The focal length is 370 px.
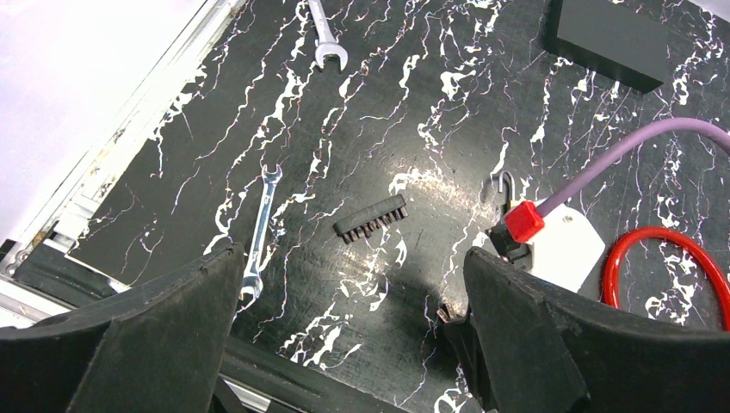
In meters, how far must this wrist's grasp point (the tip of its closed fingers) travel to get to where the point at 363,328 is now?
0.226

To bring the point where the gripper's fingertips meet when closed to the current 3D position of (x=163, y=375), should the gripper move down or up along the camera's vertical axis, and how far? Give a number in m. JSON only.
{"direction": "down", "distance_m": 0.023}

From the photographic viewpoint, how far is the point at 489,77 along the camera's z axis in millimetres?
461

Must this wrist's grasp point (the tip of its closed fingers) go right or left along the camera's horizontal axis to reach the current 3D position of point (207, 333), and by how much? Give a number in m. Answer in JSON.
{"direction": "left", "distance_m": 0.045}

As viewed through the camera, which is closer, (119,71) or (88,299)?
(88,299)

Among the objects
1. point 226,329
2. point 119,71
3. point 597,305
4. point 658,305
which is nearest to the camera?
point 597,305

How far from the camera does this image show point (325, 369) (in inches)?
13.33

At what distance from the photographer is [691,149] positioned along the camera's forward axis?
0.489 metres

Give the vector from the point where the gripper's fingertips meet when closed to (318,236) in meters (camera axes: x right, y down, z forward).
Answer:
(-0.037, 0.008, 0.221)

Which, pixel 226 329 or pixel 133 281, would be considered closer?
pixel 226 329

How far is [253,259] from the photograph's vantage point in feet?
1.160

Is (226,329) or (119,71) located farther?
(119,71)

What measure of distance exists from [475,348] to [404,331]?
0.256 ft

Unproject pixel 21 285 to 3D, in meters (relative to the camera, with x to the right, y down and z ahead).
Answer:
(-0.288, 0.064, 0.314)

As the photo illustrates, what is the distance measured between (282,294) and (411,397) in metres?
0.154

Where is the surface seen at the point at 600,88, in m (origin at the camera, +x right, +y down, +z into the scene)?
(0.322, -0.162, 0.489)

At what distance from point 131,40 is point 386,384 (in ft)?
1.423

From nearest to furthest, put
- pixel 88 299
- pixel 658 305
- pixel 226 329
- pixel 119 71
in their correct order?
pixel 226 329 → pixel 88 299 → pixel 119 71 → pixel 658 305

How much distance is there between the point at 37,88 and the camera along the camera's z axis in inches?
13.85

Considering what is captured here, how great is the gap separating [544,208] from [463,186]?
0.201 meters

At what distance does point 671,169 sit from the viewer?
474 millimetres

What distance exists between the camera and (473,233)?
40.0 cm

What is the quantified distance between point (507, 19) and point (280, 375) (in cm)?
51.1

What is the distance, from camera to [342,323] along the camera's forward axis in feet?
1.156

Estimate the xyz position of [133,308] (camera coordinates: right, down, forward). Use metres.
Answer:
(-0.051, 0.022, 0.084)

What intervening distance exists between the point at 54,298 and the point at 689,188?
71.1cm

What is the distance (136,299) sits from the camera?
0.089m
